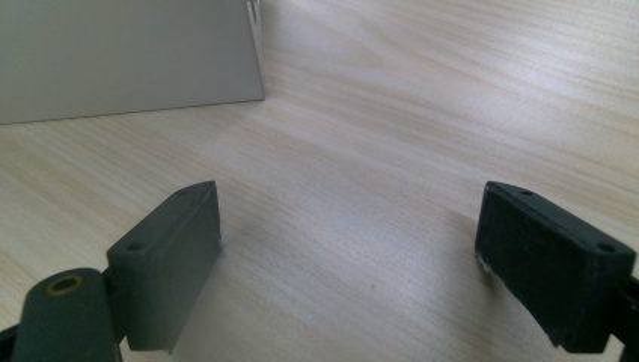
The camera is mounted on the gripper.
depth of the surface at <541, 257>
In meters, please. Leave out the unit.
0.069

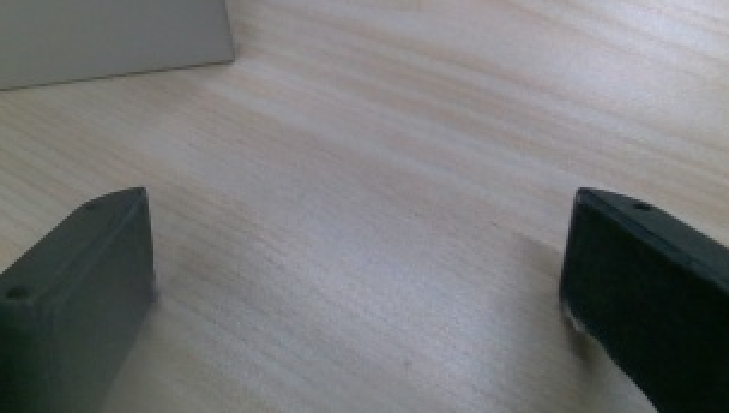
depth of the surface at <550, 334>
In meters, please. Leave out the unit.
0.108

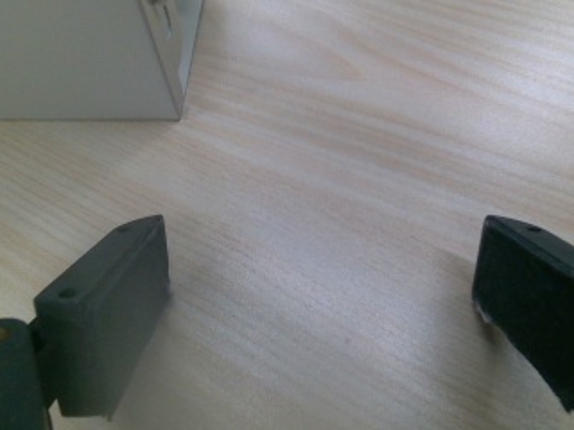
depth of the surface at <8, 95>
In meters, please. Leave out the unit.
0.125

